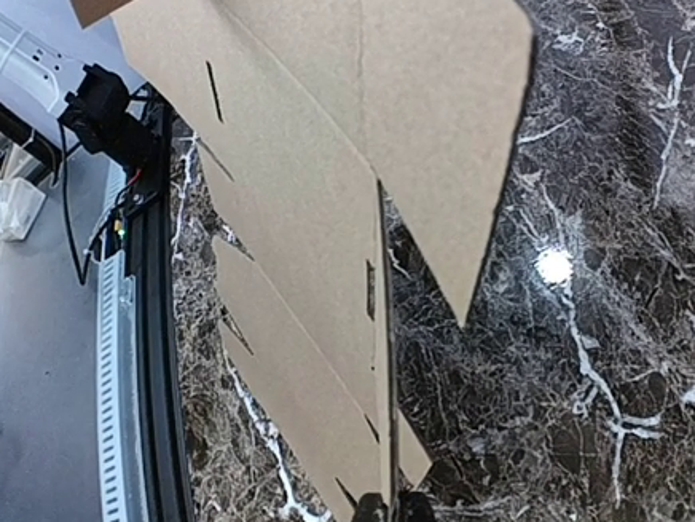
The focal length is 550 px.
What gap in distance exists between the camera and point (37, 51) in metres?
0.547

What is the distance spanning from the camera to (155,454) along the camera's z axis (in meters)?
0.466

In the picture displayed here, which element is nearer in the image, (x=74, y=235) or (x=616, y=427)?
(x=616, y=427)

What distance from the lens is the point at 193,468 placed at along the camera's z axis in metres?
0.437

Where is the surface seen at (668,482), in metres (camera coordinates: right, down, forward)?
(0.179, 0.129, 0.256)

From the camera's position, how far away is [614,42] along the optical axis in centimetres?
40.7

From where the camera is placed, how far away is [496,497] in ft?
1.006

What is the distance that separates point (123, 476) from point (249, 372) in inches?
7.04

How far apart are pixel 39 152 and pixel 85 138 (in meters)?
0.333

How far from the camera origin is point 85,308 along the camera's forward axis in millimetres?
631

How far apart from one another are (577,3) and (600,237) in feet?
0.837

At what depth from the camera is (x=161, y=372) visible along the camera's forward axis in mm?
509

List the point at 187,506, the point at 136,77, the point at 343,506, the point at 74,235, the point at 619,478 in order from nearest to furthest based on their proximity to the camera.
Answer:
the point at 619,478
the point at 343,506
the point at 187,506
the point at 74,235
the point at 136,77

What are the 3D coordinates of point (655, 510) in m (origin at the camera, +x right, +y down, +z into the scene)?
(0.171, 0.143, 0.253)

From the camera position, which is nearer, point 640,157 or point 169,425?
point 640,157

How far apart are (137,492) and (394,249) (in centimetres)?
32.4

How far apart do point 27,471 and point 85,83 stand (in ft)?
1.551

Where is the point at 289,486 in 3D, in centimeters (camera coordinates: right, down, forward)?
(-4.5, 16.7, 38.4)

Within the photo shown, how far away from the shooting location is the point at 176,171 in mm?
661

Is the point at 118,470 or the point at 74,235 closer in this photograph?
the point at 118,470

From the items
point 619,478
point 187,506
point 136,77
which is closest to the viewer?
point 619,478

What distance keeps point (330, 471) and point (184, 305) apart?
25.2 cm

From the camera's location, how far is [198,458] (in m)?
0.438
